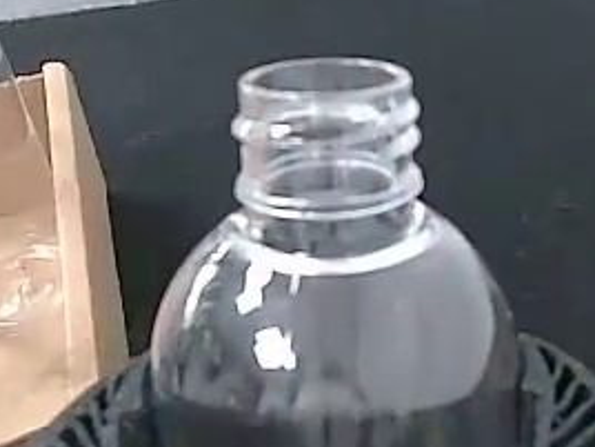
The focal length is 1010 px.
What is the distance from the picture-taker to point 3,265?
0.301 m

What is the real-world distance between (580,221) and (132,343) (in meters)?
0.134

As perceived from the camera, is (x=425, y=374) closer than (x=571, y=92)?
Yes

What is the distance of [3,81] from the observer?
268 mm

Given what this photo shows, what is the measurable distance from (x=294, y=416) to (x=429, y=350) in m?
0.016

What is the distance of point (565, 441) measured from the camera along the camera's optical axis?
104 mm

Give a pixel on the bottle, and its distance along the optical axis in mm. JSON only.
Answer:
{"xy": [329, 214], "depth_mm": 104}

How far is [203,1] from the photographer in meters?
0.426

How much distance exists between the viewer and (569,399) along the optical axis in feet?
0.364

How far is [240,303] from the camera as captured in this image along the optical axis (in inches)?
4.27

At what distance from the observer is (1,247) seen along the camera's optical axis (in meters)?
0.297

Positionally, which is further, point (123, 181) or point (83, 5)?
point (83, 5)

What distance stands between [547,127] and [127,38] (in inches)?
7.10

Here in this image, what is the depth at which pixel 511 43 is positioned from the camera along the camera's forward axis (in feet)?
1.194

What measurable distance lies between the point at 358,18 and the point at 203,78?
0.066 m

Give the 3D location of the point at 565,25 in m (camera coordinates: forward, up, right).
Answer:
(0.367, 0.073, 0.099)

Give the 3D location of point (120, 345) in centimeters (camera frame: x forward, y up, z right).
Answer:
(26.3, -3.1, -4.5)

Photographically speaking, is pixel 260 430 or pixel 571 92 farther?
pixel 571 92
